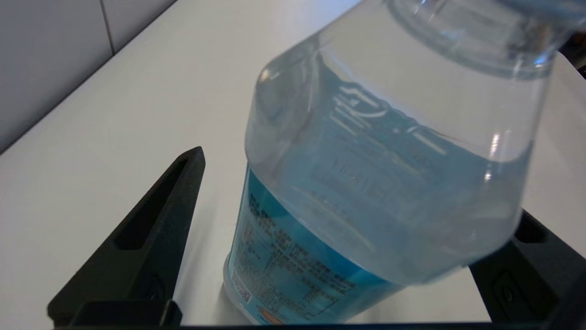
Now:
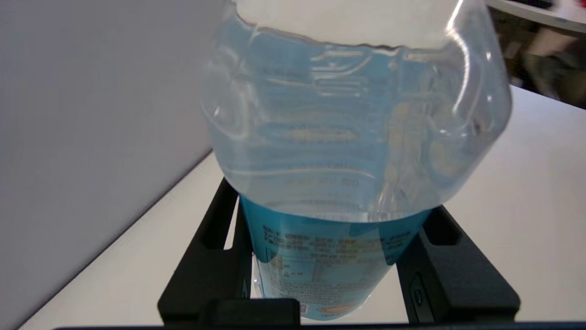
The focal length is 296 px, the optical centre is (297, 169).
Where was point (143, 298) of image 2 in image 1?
out of view
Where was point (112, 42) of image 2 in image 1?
out of view
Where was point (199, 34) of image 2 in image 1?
out of view
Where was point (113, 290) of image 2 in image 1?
out of view
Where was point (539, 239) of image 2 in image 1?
[559, 180]
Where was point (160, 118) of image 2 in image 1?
out of view
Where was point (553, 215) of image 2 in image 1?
[553, 146]
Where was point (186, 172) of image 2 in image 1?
out of view
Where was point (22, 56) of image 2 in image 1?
out of view
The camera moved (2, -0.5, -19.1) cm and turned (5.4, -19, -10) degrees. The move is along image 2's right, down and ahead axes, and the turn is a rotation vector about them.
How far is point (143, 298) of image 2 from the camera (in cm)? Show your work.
Same point in image 1: out of view, so can't triangulate
Depth by eye ≈ 29.0 cm
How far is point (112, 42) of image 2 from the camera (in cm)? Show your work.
Same point in image 1: out of view, so can't triangulate
Depth by eye ≈ 22.3 cm
